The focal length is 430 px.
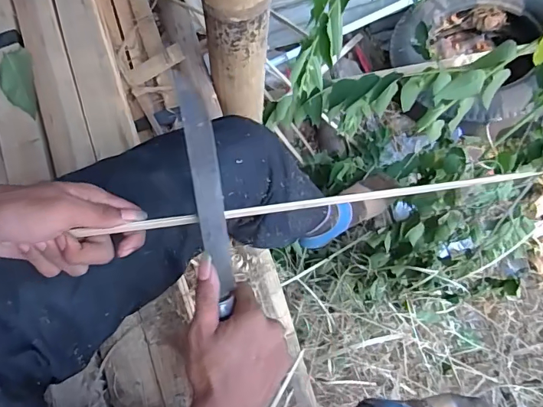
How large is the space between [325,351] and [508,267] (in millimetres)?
584

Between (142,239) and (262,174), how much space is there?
0.157 m

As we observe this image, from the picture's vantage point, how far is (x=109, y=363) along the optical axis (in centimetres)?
43.6

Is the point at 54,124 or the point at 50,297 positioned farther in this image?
the point at 54,124

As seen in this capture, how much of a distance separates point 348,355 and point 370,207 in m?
0.432

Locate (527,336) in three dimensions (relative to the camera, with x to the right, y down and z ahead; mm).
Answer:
(674, 351, 1184)

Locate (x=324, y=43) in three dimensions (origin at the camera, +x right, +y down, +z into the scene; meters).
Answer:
(0.073, -0.222, 0.604)

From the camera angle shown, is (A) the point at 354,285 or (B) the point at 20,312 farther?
(A) the point at 354,285

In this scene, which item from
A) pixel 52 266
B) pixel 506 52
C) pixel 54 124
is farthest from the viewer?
pixel 506 52

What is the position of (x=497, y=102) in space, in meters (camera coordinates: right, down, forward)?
(0.635, -0.284, 1.260)

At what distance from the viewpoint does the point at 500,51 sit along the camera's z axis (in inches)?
28.69

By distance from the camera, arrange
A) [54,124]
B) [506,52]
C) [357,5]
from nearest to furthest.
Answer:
[54,124], [506,52], [357,5]

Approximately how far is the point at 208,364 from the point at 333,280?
0.782m

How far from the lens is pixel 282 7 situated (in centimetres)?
134.4

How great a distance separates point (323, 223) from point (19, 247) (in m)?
0.536

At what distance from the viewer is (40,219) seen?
30.4cm

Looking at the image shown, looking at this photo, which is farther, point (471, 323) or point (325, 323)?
point (471, 323)

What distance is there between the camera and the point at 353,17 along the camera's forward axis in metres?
1.445

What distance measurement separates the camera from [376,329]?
3.557ft

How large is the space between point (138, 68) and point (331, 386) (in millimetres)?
863

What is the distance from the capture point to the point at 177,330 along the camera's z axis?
1.446ft

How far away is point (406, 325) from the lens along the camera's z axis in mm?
1094

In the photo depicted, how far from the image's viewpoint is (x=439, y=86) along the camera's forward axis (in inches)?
29.69
